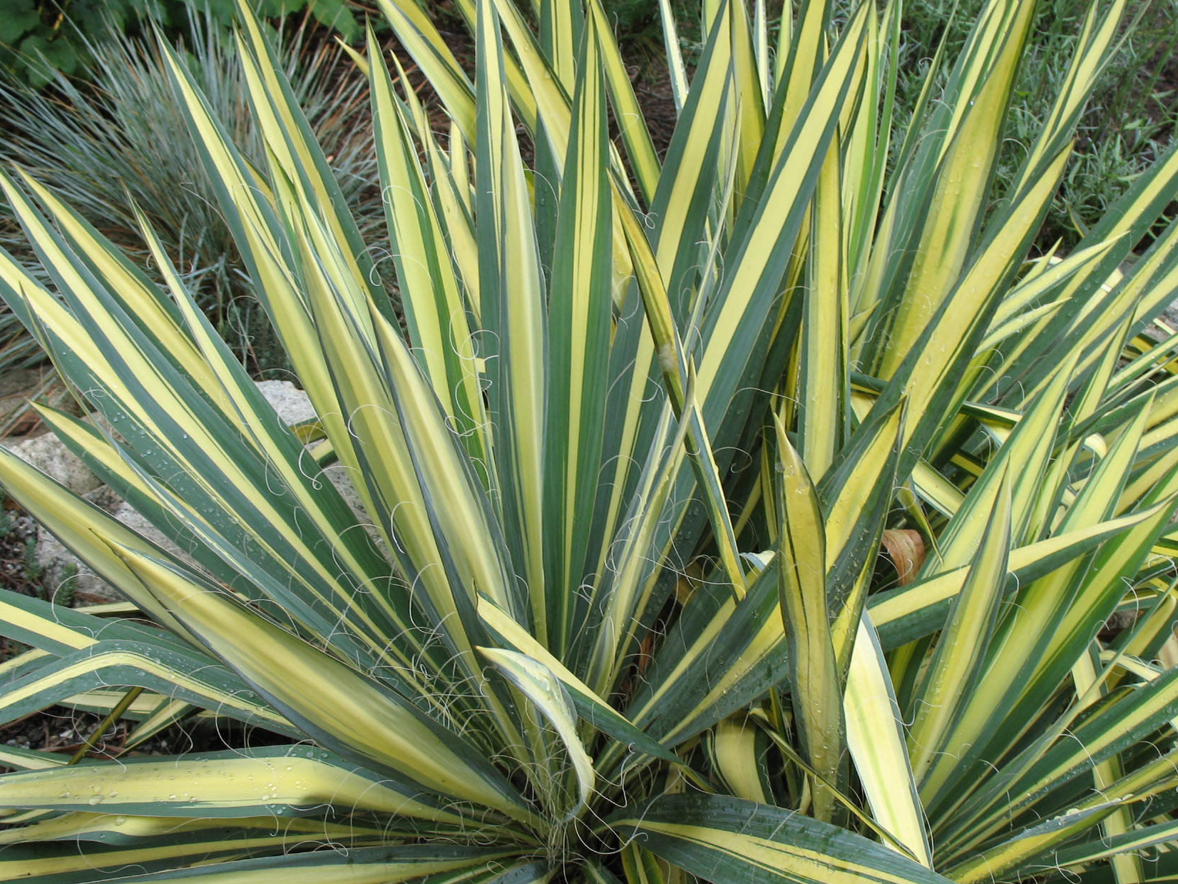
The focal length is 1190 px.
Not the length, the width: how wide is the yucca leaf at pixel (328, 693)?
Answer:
5.0 cm
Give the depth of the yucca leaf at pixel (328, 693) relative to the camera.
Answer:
81.0 cm
